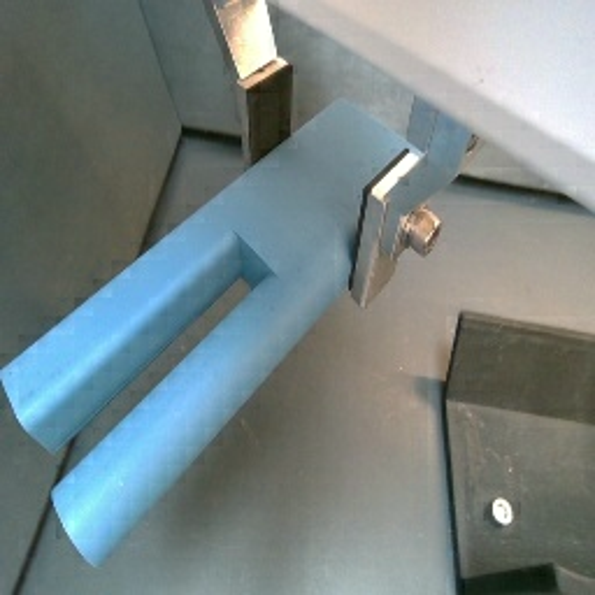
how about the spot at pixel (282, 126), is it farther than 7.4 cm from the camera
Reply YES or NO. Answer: YES
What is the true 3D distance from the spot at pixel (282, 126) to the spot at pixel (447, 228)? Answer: Approximately 17.1 cm.
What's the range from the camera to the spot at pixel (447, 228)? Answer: That's 28.0 cm.
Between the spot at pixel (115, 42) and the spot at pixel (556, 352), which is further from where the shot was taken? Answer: The spot at pixel (115, 42), it's more distant.
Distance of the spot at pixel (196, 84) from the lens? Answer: It's roughly 29.5 cm from the lens.
